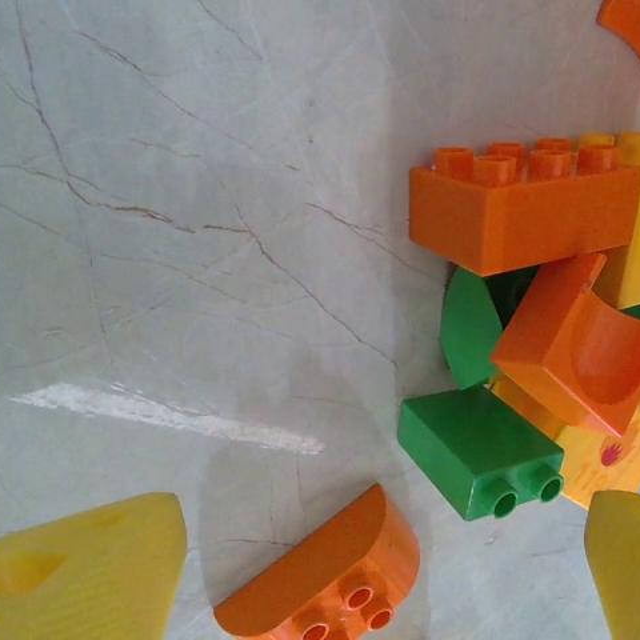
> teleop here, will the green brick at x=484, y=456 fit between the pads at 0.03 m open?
no
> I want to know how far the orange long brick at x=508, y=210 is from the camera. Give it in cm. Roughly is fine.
11 cm
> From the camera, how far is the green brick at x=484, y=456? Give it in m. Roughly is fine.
0.14 m
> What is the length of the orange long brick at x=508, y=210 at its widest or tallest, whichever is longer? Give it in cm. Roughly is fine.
6 cm
